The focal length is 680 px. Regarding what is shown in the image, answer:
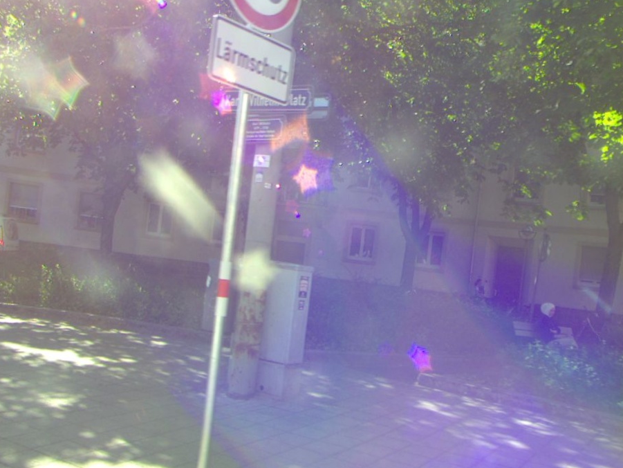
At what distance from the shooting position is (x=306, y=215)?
3064cm

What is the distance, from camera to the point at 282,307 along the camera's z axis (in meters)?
6.86

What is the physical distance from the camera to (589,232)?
26274mm

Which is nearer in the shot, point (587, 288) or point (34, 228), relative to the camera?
point (587, 288)

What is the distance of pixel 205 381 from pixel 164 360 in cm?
116

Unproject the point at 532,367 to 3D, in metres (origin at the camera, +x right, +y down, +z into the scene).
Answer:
(2.58, 1.50, 7.80)

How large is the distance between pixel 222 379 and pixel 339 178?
19.2 m

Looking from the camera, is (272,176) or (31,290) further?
(31,290)

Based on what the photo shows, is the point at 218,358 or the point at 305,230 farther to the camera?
the point at 305,230

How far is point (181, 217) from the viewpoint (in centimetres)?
3136

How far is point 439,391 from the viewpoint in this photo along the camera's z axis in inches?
319

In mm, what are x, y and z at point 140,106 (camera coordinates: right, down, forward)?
(-2819, -2009, 11517)

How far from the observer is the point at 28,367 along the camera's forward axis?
286 inches

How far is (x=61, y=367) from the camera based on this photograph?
737 cm

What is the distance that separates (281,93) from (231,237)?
2810cm

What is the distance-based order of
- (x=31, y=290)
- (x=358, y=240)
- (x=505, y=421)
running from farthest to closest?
1. (x=358, y=240)
2. (x=31, y=290)
3. (x=505, y=421)

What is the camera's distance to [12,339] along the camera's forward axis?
8.71 m

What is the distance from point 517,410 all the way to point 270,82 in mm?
5109

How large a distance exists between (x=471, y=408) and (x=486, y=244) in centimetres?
2155

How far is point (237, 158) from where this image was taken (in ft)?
49.5

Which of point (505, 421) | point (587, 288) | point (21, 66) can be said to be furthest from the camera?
point (587, 288)

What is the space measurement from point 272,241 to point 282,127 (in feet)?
3.55

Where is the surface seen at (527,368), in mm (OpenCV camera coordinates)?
(2522, 1513, 7814)
